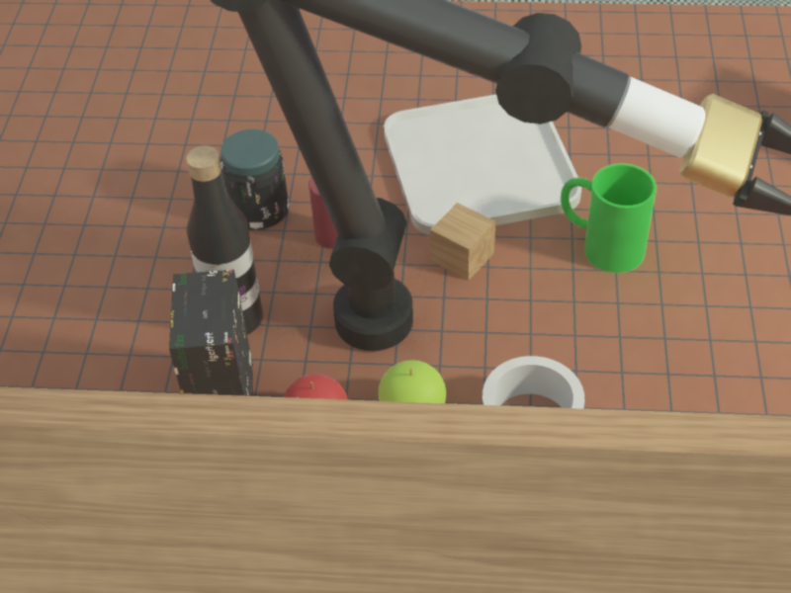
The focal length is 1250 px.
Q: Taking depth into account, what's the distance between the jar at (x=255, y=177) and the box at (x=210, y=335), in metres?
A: 0.28 metres.
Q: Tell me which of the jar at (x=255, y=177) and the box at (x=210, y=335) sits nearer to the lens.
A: The box.
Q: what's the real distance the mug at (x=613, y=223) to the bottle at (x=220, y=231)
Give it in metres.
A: 0.41 metres.
